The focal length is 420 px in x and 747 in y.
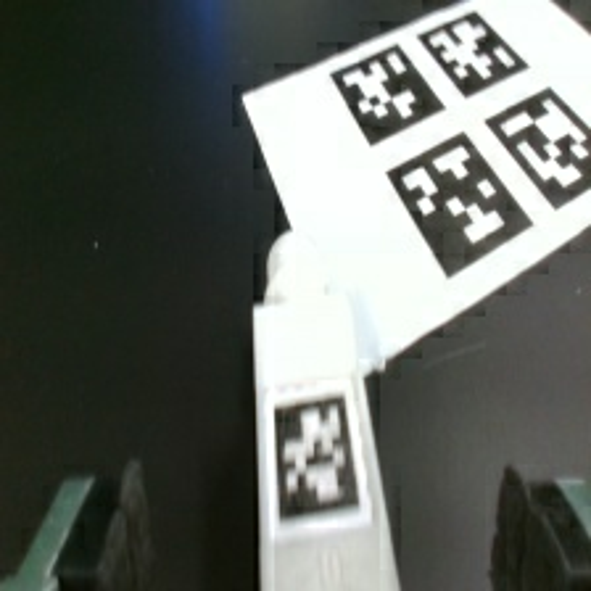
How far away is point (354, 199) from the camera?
194 millimetres

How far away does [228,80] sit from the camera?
243 millimetres

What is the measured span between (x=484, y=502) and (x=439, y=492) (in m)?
0.014

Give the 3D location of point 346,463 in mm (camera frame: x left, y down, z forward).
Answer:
(-12, 24, 103)

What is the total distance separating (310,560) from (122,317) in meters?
0.108

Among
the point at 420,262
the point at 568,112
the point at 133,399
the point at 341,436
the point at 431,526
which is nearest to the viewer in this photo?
the point at 341,436

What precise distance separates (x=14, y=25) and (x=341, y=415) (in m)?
0.293

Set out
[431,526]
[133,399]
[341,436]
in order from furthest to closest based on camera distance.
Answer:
1. [133,399]
2. [431,526]
3. [341,436]

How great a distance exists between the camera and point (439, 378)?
0.151 m

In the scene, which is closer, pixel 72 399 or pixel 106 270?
pixel 72 399

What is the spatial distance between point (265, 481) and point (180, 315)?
7.9cm

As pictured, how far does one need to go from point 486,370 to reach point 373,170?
7.8 centimetres

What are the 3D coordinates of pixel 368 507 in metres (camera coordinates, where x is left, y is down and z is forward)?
(-0.016, 0.029, 0.098)

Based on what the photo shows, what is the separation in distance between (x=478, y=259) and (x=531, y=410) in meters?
0.044

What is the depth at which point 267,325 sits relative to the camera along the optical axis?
0.122 metres

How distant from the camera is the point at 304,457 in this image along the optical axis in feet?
0.341

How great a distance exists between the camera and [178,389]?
15.2 cm

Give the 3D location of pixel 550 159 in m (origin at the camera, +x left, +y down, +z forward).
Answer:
(-0.123, -0.036, 0.205)

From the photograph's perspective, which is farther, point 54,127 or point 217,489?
point 54,127

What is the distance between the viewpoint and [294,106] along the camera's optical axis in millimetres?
229

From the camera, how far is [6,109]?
0.235 meters

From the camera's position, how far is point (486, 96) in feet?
0.754

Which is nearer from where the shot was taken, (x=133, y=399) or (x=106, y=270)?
(x=133, y=399)
